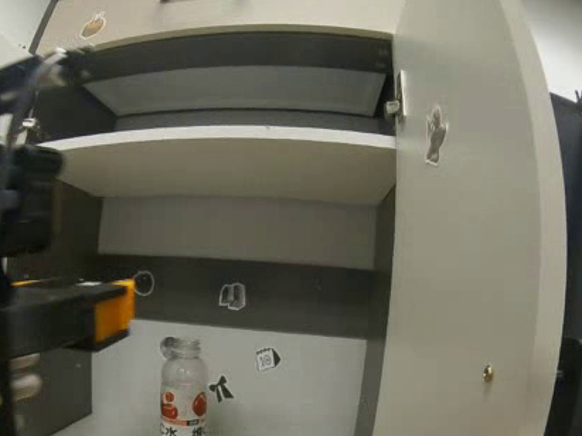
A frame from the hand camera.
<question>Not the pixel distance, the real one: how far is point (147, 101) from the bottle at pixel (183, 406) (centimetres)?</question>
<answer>58.7 cm</answer>
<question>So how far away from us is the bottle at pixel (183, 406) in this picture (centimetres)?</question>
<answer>48.6 cm</answer>
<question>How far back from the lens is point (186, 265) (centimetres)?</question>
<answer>69.9 cm</answer>
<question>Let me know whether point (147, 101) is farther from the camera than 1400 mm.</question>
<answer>No</answer>
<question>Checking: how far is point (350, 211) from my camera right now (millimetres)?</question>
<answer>700 mm</answer>
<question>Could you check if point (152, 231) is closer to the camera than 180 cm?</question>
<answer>Yes</answer>
